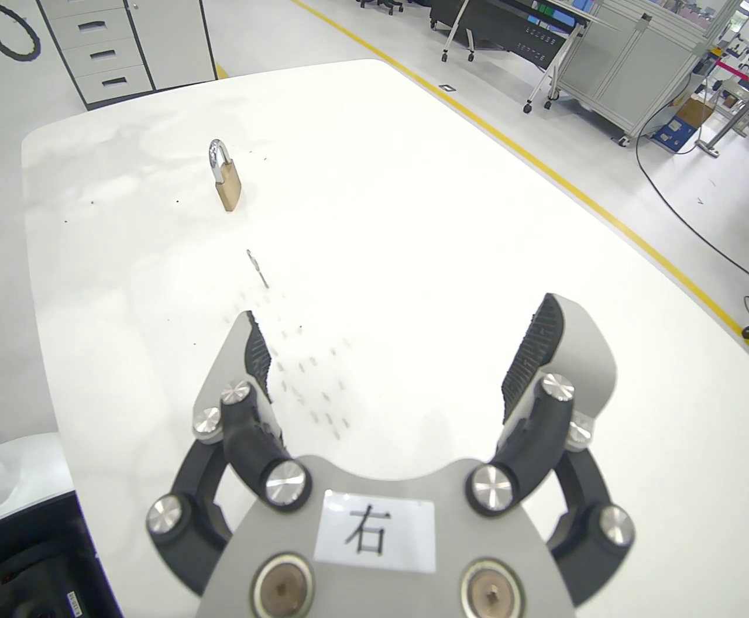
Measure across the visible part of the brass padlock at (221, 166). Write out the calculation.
Real size ≈ 6.5 cm
Opposite edges: (213, 140), (235, 206)
Size in pixels = √((235 - 213)² + (206 - 140)²) = 70 px
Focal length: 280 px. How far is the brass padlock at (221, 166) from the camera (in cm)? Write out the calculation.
Distance from the camera = focal length · real size / size in pixels = 280 · 6.5 / 70 = 26.0 cm
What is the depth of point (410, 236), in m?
0.31
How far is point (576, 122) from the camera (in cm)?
237.5
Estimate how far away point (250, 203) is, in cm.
30.1
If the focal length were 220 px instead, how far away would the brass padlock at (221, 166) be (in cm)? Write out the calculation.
Distance from the camera = focal length · real size / size in pixels = 220 · 6.5 / 70 = 20.4 cm
